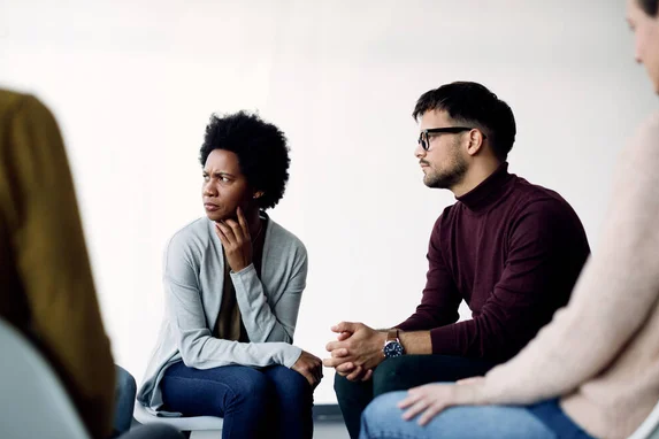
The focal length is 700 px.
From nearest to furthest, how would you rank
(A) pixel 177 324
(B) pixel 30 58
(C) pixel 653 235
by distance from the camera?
(C) pixel 653 235 → (A) pixel 177 324 → (B) pixel 30 58

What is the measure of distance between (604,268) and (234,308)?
4.77 ft

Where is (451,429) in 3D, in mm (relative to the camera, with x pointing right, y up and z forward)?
(189, -326, 1082)

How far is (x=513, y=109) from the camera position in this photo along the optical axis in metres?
4.12

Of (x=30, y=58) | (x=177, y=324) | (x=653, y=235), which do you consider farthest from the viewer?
(x=30, y=58)

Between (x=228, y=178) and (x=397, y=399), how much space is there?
1.27 meters

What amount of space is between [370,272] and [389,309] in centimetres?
23

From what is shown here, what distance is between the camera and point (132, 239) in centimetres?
382

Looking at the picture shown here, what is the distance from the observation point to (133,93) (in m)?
3.84

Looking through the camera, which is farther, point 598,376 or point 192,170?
point 192,170

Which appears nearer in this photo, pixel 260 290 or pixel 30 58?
pixel 260 290

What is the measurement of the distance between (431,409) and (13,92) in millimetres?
754

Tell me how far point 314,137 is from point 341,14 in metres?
0.73

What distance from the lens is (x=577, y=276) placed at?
1.87 meters

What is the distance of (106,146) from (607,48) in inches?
120

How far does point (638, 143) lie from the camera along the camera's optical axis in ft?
3.15

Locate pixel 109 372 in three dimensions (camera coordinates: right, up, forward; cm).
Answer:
(-27, -19, 86)

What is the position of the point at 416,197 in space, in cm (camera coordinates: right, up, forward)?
(50, 13, 398)

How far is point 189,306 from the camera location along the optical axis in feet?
6.86

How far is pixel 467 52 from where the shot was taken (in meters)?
4.12

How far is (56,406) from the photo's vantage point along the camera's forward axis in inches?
29.2

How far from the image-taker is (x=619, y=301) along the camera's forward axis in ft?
3.08

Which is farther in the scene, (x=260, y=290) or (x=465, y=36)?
(x=465, y=36)
